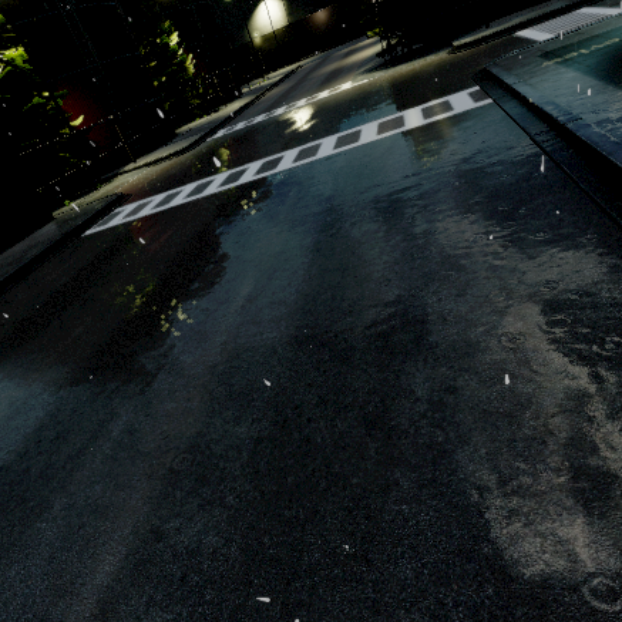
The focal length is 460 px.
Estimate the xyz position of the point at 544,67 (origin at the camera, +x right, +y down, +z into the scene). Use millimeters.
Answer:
(6280, -6464, 13671)

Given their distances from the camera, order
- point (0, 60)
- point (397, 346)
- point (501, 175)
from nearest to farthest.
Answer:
point (397, 346) < point (501, 175) < point (0, 60)

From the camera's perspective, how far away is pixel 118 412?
586 centimetres

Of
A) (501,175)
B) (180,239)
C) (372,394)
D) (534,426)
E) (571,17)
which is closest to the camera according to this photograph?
(534,426)

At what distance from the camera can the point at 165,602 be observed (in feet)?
10.7

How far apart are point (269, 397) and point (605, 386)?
3205 millimetres

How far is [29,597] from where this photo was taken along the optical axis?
367cm

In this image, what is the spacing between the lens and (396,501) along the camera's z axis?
3.47m

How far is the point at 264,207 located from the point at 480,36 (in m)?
18.5

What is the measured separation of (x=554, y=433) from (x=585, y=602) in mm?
1333

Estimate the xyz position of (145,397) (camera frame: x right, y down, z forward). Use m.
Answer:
(-2.25, 1.20, 5.96)

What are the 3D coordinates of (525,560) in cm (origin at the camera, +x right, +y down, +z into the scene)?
(138, 162, 283)

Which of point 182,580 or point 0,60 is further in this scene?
point 0,60

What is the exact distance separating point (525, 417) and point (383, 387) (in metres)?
1.36

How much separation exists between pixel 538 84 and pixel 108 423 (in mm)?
12557

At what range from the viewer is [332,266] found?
302 inches

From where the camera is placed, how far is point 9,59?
25308mm

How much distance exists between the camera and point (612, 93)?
31.9 ft

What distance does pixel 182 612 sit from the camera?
3.15m

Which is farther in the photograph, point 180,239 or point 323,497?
point 180,239

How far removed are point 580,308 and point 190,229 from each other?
10.2 metres

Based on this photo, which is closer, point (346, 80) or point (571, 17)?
point (571, 17)

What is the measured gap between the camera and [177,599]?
10.7 ft
